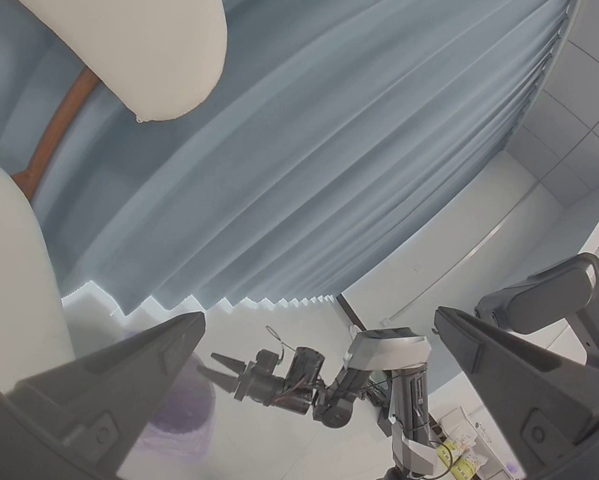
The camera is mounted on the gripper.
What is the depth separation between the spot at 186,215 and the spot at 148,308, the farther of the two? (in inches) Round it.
10 in
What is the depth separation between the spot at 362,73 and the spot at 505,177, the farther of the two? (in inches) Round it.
71 in
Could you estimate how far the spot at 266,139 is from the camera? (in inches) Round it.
19 in
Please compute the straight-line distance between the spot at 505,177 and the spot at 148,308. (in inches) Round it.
135 in
